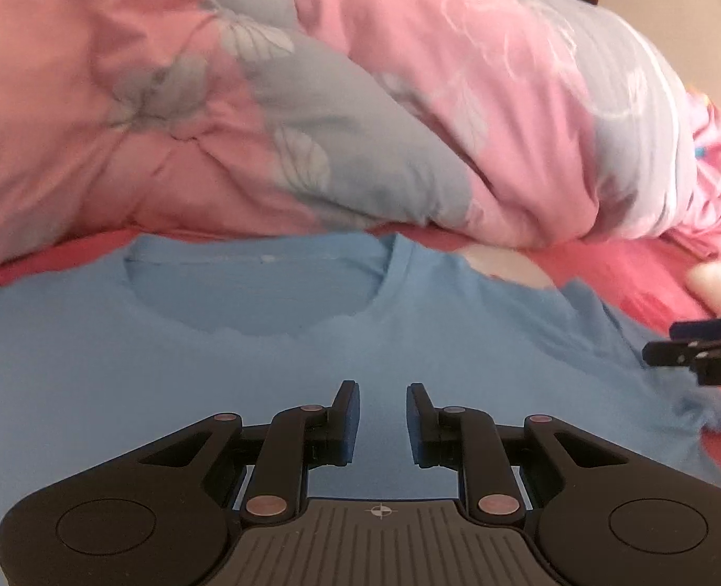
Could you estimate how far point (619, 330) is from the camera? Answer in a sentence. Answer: From where the picture was taken, point (619, 330) is about 25.5 cm away.
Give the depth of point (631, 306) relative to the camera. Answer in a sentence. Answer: The distance between the lens and point (631, 306) is 31.2 cm.
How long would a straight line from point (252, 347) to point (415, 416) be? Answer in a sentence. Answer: Measured in 3D, the distance from point (252, 347) to point (415, 416) is 11.1 cm.
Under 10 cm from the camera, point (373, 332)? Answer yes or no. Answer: No
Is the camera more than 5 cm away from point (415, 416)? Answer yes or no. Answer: Yes
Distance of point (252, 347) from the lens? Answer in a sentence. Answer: Seen from the camera, point (252, 347) lies at a depth of 19.3 cm.
